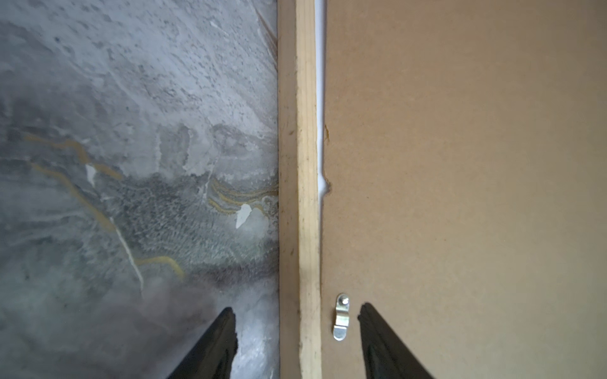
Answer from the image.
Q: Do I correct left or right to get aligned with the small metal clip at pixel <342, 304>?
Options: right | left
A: right
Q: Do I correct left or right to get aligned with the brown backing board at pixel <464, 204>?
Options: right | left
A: right
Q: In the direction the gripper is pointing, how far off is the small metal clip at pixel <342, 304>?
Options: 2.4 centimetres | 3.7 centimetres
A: 3.7 centimetres
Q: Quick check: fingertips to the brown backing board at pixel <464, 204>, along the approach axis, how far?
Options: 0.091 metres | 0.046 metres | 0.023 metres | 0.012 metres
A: 0.091 metres
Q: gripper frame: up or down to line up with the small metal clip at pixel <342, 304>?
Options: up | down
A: down
